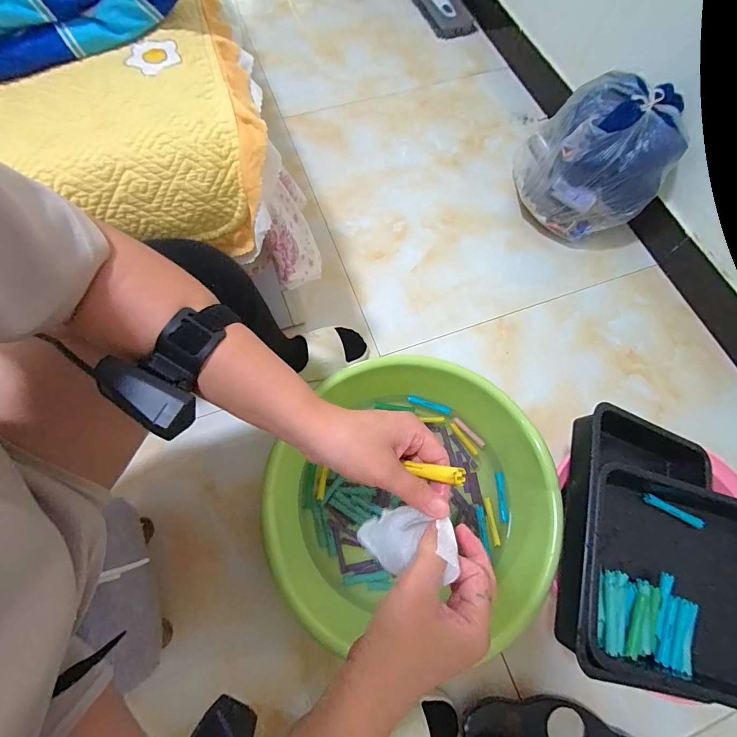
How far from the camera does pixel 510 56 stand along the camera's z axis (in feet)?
4.030

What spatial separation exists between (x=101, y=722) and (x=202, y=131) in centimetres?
58.7

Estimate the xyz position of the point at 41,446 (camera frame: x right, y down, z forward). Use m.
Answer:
(-0.309, 0.073, 0.354)

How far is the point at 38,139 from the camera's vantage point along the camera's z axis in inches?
15.66

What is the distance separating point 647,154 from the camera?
749mm

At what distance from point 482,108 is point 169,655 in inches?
59.80

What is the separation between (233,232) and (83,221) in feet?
0.799

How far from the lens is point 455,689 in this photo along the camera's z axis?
2.026 ft

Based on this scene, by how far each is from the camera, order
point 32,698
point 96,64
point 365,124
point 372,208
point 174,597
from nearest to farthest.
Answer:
point 32,698, point 96,64, point 174,597, point 372,208, point 365,124

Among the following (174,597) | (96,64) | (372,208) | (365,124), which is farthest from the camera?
(365,124)

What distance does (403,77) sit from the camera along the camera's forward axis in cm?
116.9

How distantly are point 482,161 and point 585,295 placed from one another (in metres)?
0.470

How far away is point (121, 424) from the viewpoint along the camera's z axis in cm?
39.5

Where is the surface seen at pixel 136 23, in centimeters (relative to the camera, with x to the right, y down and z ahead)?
(-28.1, -41.8, 45.4)

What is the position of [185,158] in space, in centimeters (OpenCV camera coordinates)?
(-20.6, -23.6, 42.0)

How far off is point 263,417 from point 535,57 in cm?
146.5

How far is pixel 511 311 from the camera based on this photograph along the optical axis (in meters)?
0.880

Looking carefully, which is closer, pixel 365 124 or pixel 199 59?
pixel 199 59

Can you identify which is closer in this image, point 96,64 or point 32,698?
point 32,698

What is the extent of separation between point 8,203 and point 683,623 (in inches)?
32.71

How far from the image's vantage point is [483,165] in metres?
1.030

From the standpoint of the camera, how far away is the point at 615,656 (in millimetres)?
475
